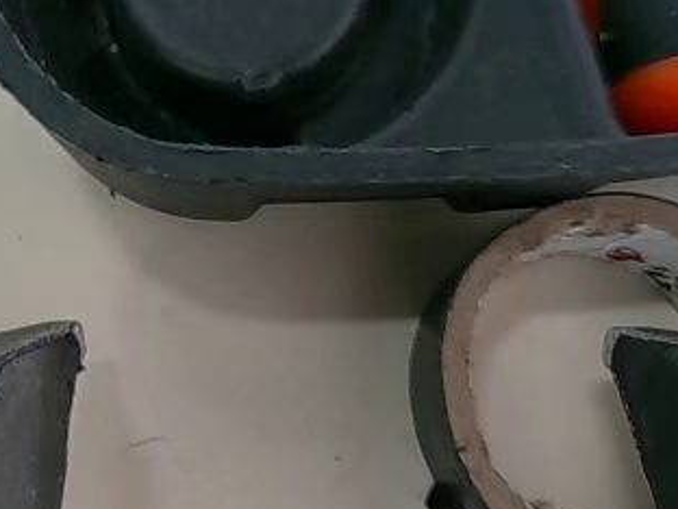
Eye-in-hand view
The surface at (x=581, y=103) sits 4.5 in from the camera.
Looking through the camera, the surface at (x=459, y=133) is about 4.4 in away.
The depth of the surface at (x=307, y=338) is 4.7 in.
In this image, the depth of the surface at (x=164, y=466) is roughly 4.5 in.
